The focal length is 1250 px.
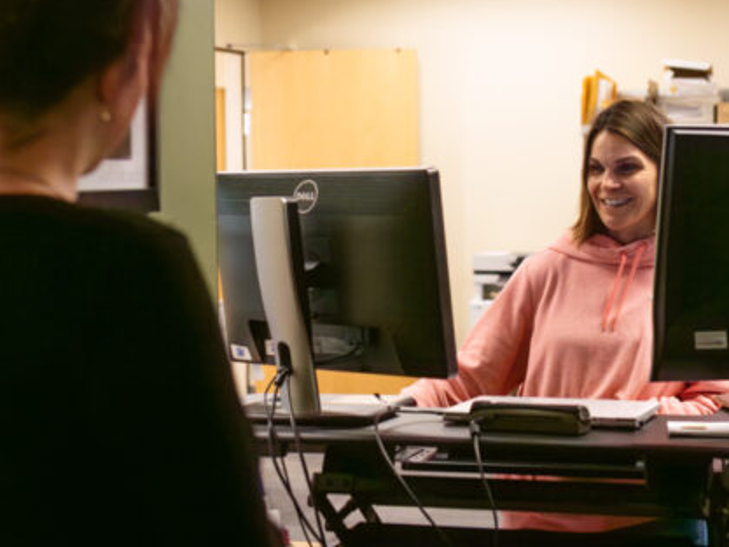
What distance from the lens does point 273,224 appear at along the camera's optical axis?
1.95 meters

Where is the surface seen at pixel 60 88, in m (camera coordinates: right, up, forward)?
(-0.20, 0.12, 0.82)

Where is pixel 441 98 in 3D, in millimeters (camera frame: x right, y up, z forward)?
(435, 988, 7033)

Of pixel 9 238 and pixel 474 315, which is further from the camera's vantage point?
pixel 474 315

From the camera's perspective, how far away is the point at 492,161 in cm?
696

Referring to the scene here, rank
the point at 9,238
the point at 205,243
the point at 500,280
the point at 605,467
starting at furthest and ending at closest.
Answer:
the point at 500,280, the point at 605,467, the point at 205,243, the point at 9,238

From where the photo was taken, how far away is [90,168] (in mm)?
874

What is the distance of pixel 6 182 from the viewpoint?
823mm

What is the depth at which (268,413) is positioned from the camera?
80.5 inches

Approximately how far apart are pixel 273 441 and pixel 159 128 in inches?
33.3

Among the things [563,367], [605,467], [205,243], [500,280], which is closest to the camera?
[205,243]

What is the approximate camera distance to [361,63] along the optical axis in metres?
6.94

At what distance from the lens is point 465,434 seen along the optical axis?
1902 mm

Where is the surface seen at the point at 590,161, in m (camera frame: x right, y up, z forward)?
(0.48, 0.24, 2.63)

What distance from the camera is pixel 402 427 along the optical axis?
1.98m

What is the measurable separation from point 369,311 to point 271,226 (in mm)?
226

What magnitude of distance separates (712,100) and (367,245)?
441cm

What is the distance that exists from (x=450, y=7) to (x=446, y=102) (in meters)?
0.53

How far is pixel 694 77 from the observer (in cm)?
607

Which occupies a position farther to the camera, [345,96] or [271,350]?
[345,96]

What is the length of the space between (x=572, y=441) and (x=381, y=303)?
41 cm

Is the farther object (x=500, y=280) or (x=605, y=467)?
(x=500, y=280)

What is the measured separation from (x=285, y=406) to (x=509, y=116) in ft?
16.7
